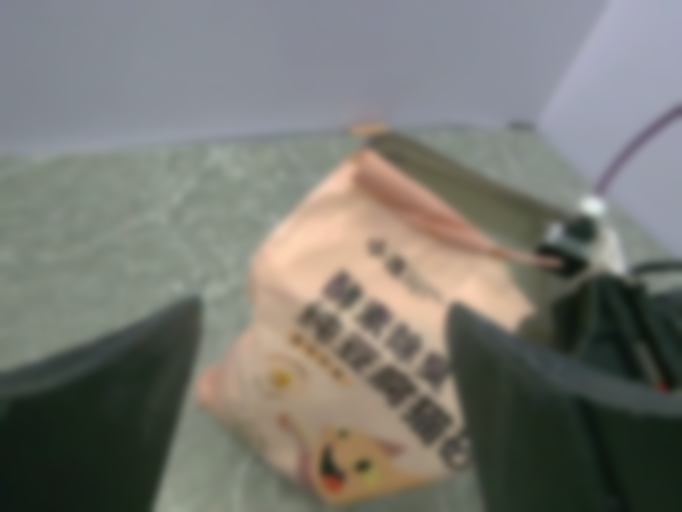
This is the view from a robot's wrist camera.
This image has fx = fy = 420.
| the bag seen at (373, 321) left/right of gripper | Right. |
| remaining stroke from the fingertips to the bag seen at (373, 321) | 0.06 m. |
